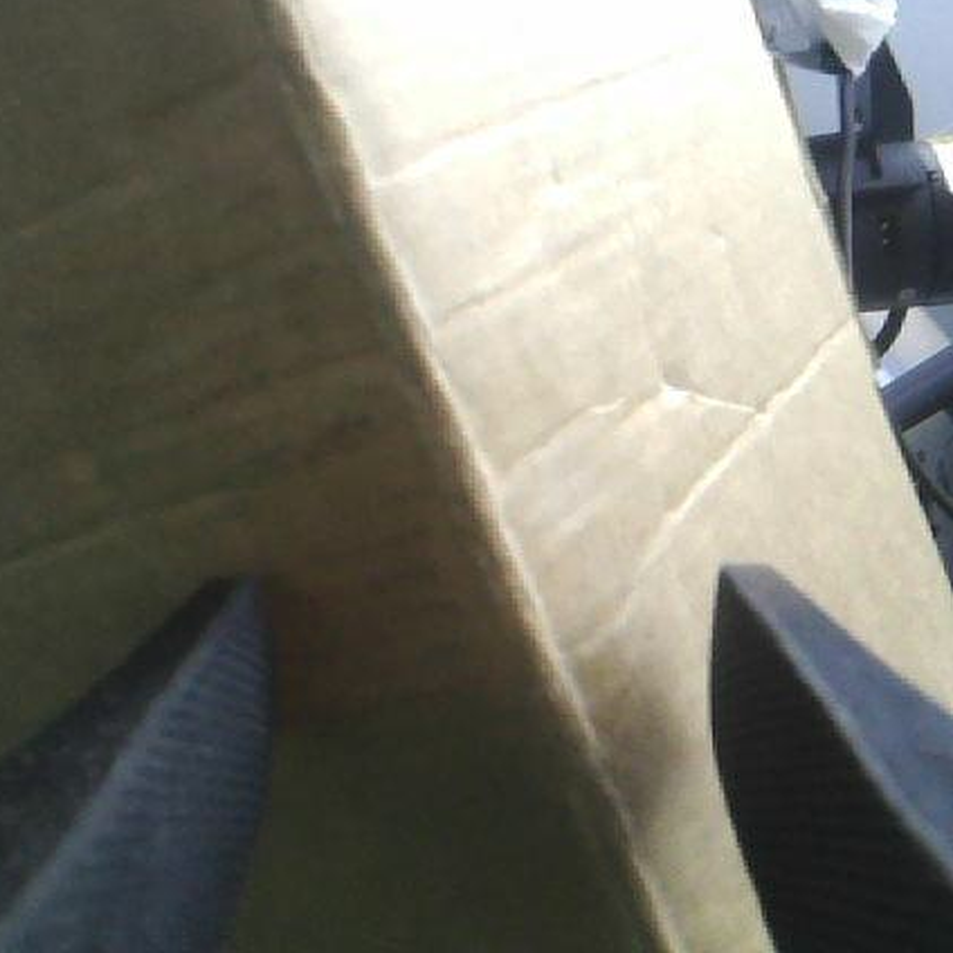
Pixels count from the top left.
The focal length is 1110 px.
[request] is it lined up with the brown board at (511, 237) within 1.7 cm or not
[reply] no
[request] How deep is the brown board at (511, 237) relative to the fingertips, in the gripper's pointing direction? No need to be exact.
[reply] 2 cm along the approach axis.
